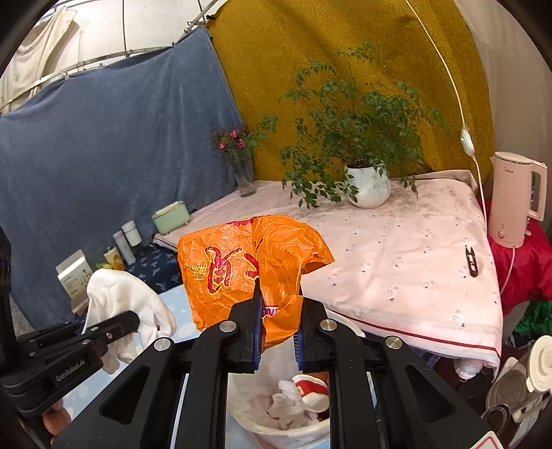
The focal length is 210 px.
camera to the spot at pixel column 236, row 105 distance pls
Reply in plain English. In this image, the depth of the spot at pixel column 236, row 105 is roughly 102.7cm.
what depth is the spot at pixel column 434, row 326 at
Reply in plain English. From the viewpoint of this photo, the spot at pixel column 434, row 326 is 23.0cm away.
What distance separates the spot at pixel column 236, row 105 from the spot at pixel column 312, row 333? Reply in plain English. The straight-line distance between the spot at pixel column 236, row 105 and the spot at pixel column 312, row 333 is 123.1cm.
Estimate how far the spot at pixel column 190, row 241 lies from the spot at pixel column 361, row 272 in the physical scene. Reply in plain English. Measured in 3D, the distance from the spot at pixel column 361, row 272 to the spot at pixel column 190, row 241 is 34.5cm.
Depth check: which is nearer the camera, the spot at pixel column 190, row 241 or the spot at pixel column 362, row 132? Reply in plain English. Comparing the spot at pixel column 190, row 241 and the spot at pixel column 362, row 132, the smaller distance from the camera belongs to the spot at pixel column 190, row 241.
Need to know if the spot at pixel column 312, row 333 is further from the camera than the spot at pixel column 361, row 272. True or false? False
